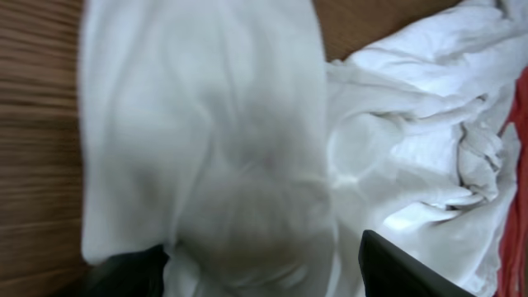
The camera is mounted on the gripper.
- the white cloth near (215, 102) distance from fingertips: 5.6 centimeters
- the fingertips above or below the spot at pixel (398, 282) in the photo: above
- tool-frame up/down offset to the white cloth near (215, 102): up 4.2 centimeters
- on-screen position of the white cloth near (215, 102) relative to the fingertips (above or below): above
